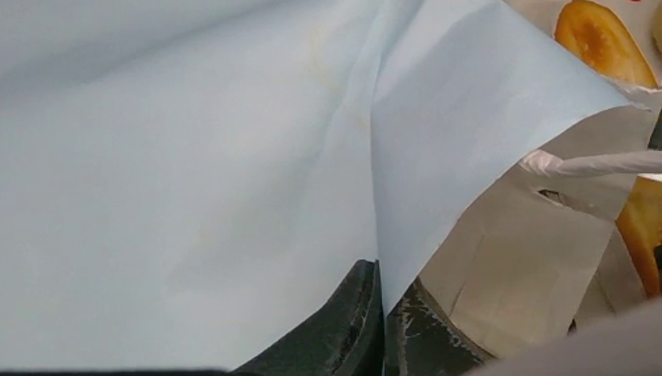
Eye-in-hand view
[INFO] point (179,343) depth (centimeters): 25.0
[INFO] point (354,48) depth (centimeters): 24.2
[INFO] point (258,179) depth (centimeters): 25.9
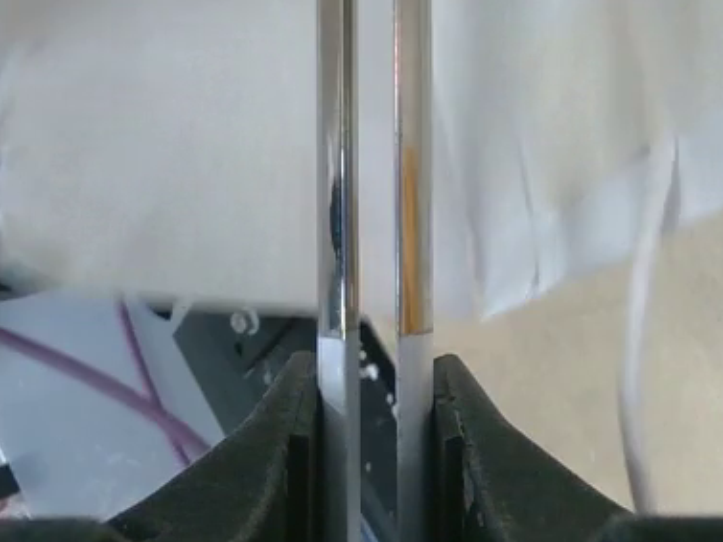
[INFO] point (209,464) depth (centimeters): 9.4
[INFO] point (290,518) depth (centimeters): 7.7
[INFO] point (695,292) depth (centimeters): 22.5
